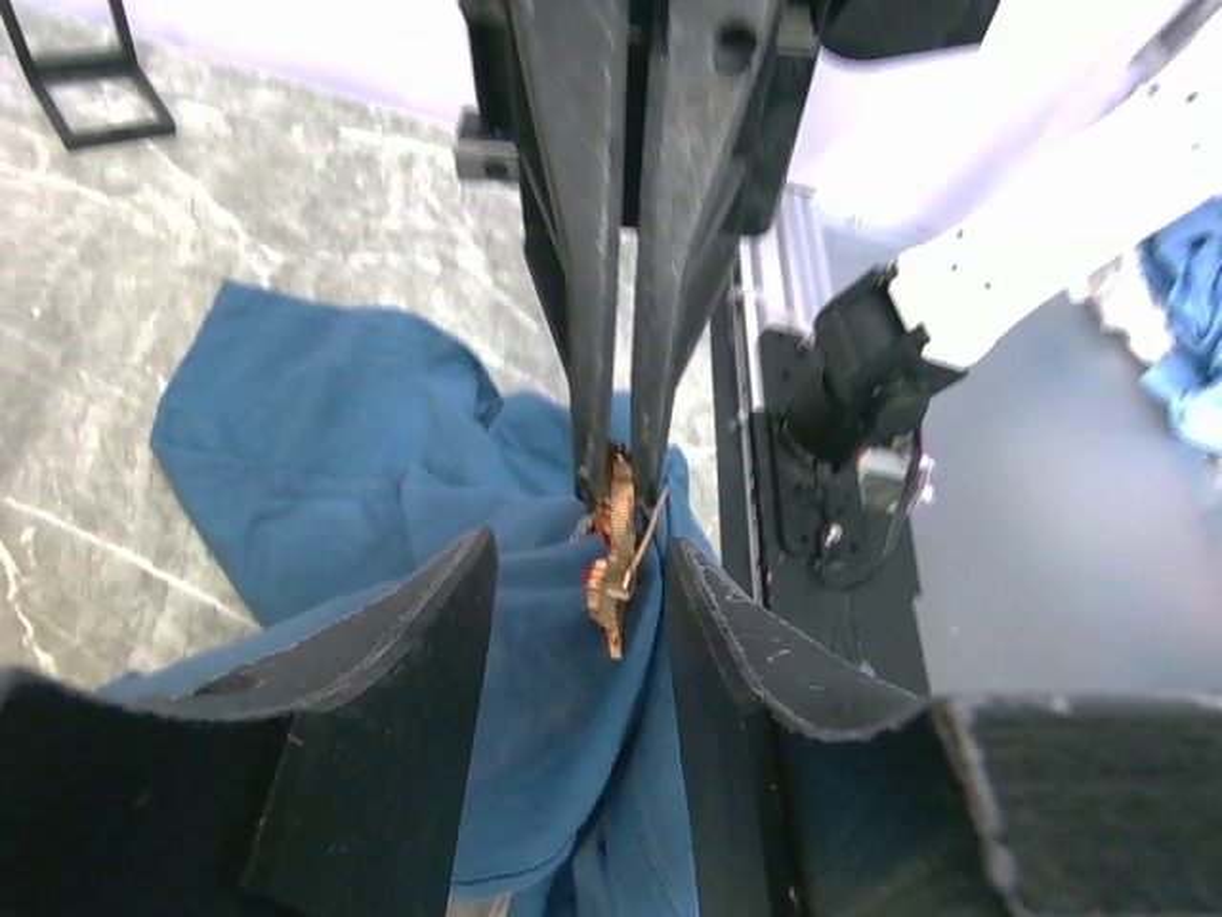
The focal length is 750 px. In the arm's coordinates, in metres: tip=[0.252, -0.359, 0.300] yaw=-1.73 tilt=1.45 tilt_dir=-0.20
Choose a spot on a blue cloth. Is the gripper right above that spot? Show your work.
Blue cloth: at (333, 444)
Going straight down, the gripper lands at: (578, 552)
Error right in the picture ≈ -0.087 m
Error up in the picture ≈ 0.180 m
Picture right, in the arm's axes = (cos(yaw), sin(yaw)) = (cos(-1.73), sin(-1.73)) = (-0.159, -0.987)
Picture up, in the arm's axes = (-sin(yaw), cos(yaw)) = (0.987, -0.159)
Move = error right * picture right + error up * picture up = -0.087 * (-0.159, -0.987) + 0.180 * (0.987, -0.159) = (0.191, 0.057) m
Goal = tip + move = (0.252, -0.359) + (0.191, 0.057) = (0.443, -0.302) m
Length of the move = sqrt(0.191^2 + 0.057^2) = 0.199 m
Lined up (within 0.02 m)? 0.199 >= 0.02, so no
